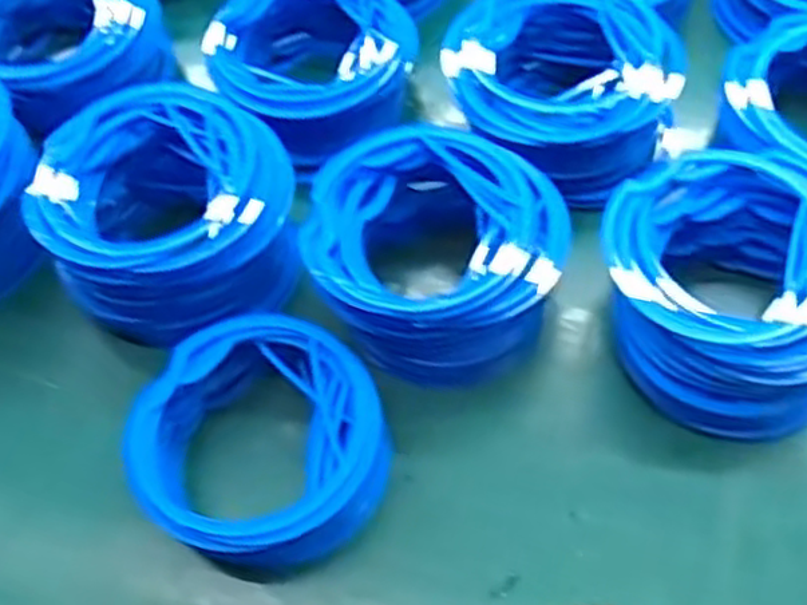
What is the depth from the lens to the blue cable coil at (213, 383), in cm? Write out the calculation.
Edges: (121, 441), (391, 442)
Real size across the view ≈ 11.1 cm
Apparent size = √((391 − 121)² + (442 − 441)²) = 270 px
Focal length ≈ 890 px
Depth = focal length × real size / apparent size = 890 × 11.1 / 270 = 36.6 cm
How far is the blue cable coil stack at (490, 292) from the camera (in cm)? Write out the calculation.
Edges: (298, 247), (570, 247)
Real size across the view ≈ 12.1 cm
Apparent size = 570 − 298 = 272 px
Depth = focal length × real size / apparent size = 890 × 12.1 / 272 = 39.6 cm
